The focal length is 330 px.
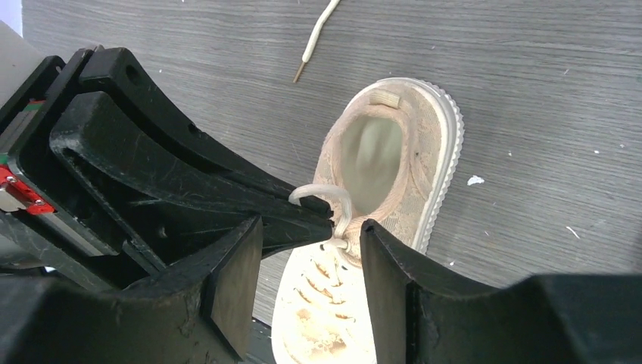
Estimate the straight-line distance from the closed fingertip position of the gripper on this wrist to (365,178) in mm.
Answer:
52

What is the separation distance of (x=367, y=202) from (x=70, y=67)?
0.478 feet

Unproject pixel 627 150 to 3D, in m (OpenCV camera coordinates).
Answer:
(0.179, -0.020, 0.187)

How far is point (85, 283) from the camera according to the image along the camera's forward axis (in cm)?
12.3

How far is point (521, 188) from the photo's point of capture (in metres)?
0.213

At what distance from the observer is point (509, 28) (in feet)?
0.666

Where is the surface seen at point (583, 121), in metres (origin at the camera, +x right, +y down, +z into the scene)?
(0.159, -0.038, 0.194)

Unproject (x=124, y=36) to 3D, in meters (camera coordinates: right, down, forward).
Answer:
(-0.210, -0.163, 0.354)

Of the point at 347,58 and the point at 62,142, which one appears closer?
the point at 62,142

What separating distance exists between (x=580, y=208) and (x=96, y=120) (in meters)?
0.253

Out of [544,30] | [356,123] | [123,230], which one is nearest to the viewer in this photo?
[123,230]

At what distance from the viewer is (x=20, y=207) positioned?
0.294 ft

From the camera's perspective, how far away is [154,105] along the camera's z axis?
0.409 feet

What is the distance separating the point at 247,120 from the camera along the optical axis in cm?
29.9

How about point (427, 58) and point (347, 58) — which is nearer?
point (427, 58)

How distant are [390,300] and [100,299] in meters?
0.068

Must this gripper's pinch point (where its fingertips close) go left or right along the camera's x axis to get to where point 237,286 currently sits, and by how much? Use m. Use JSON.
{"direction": "left", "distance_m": 0.021}

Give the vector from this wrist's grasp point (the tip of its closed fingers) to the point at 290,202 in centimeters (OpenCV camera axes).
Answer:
(-1.0, -1.0, 0.8)

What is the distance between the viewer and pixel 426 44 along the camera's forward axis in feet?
0.738

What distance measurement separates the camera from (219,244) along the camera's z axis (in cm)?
10.9

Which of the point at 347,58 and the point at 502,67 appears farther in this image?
the point at 347,58

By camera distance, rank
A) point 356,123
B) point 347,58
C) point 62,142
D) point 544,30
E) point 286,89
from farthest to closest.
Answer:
point 286,89, point 347,58, point 544,30, point 356,123, point 62,142

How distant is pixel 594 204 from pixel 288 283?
8.12 inches

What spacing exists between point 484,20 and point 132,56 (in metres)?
0.205

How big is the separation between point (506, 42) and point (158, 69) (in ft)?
1.036

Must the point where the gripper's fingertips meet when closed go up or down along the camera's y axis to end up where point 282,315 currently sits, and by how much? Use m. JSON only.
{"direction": "down", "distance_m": 0.082}

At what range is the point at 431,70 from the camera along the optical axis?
8.91 inches
